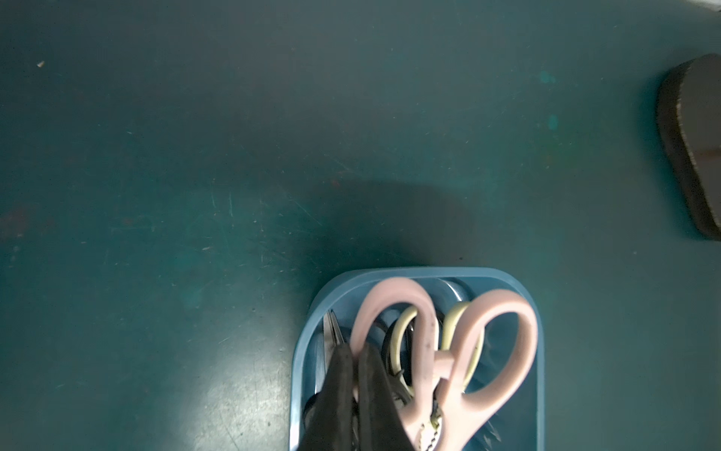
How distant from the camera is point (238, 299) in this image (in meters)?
0.182

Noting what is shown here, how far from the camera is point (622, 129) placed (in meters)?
0.280

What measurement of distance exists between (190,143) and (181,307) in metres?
0.106

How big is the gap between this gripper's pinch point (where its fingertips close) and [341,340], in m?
0.105

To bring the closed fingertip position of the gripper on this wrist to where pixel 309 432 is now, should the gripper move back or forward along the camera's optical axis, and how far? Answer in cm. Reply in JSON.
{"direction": "back", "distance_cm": 3.5}

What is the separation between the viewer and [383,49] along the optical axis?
210 millimetres

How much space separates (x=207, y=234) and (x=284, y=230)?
52mm

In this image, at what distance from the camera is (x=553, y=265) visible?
25.2 centimetres

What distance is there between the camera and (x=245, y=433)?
0.600 ft

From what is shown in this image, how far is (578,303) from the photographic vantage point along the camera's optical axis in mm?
261

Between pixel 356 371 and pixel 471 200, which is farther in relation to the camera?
pixel 471 200

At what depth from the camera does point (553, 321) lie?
25.3 centimetres

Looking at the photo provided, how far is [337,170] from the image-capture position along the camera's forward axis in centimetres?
19.9

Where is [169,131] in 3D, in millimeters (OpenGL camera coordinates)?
(-127, 56, -170)

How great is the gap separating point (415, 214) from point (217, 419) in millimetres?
205

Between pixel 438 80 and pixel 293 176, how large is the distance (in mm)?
150

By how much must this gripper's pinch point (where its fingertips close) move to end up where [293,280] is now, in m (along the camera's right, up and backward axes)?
(-0.048, 0.008, -0.096)

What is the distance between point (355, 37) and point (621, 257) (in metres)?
0.348

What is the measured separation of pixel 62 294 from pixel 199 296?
7.6 centimetres

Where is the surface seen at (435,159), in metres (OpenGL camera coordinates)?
(0.068, 0.049, -0.220)

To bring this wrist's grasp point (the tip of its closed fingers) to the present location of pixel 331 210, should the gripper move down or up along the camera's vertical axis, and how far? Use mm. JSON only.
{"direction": "up", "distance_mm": 57}

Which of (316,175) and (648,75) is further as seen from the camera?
(648,75)

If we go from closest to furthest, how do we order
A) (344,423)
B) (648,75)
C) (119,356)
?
(344,423)
(119,356)
(648,75)

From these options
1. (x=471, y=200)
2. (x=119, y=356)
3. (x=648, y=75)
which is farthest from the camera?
(x=648, y=75)

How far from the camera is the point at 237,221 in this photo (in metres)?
0.181

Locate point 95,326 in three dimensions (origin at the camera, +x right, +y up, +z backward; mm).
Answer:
(-167, -64, -160)
